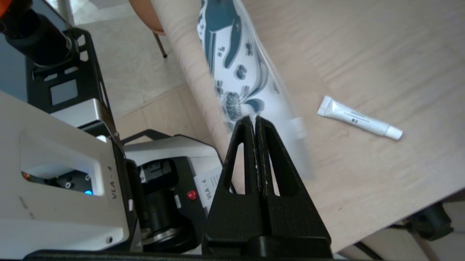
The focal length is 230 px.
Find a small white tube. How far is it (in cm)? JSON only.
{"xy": [333, 110], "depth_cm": 22.5}
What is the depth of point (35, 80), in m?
0.520
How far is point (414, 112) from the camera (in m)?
0.212
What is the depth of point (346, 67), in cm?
23.9
